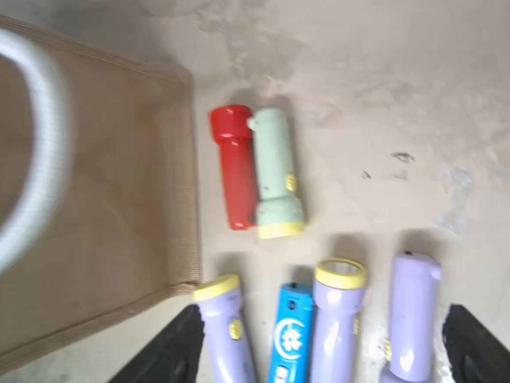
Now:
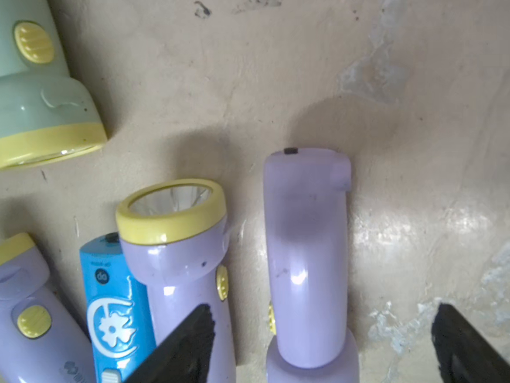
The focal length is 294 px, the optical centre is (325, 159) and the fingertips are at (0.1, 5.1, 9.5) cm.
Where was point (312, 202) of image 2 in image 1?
[421, 281]
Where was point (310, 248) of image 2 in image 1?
[418, 307]
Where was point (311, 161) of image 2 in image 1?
[420, 260]
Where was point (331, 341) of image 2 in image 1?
[424, 368]
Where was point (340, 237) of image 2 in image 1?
[433, 305]
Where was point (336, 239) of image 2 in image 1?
[432, 306]
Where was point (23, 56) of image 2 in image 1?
[287, 188]
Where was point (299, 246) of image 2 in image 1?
[412, 304]
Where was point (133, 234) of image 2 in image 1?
[329, 282]
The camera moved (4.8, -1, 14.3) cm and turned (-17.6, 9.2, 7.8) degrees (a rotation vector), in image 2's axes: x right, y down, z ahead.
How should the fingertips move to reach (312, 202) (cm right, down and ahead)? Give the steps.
Same point in image 1: (421, 281)
Lens distortion: small
With the camera's turn undone = (421, 281) rotated by (17.6, -9.2, -7.8) degrees = (374, 172)
Disparity in x = 374 - 312 = 62 px
Pixels from centre = 374 - 325 = 49 px
Depth = (focal length · move right - pixels from centre · move ahead) / disparity = (294 · 4.8 - 49 · 14.3) / 62 = (1411.2 - 700.7) / 62 = 710.5 / 62 = 11.5 cm
Right of the camera ≈ -0.5 cm
Down from the camera ≈ 1.5 cm
From the fingertips = (right, down, depth) - fingertips = (-0.5, 1.5, 11.5) - (0.1, 5.1, 9.5) = (-0.6, -3.6, 2.0) cm
Between the fingers? no
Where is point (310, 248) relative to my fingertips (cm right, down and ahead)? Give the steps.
Same point in image 1: (418, 307)
Lens distortion: small
With the camera's turn undone = (418, 307) rotated by (17.6, -9.2, -7.8) degrees = (373, 194)
Disparity in x = 373 - 310 = 63 px
Pixels from centre = 373 - 325 = 48 px
Depth = (focal length · move right - pixels from centre · move ahead) / disparity = (294 · 4.8 - 48 · 14.3) / 63 = (1411.2 - 686.4) / 63 = 724.8 / 63 = 11.5 cm
Right of the camera ≈ -0.6 cm
Down from the camera ≈ 3.2 cm
From the fingertips = (right, down, depth) - fingertips = (-0.6, 3.2, 11.5) - (0.1, 5.1, 9.5) = (-0.7, -1.9, 2.0) cm
Between the fingers? no
